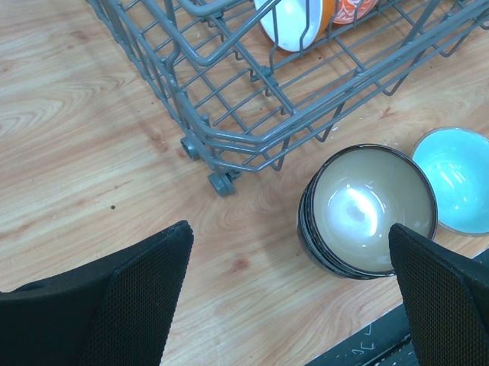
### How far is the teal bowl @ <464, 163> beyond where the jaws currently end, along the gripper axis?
Approximately 17.9 cm.

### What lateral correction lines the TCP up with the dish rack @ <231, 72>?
7.9 cm left.

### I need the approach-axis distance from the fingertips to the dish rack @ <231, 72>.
Approximately 29.6 cm.

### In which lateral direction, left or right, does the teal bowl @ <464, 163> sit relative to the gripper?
Right.

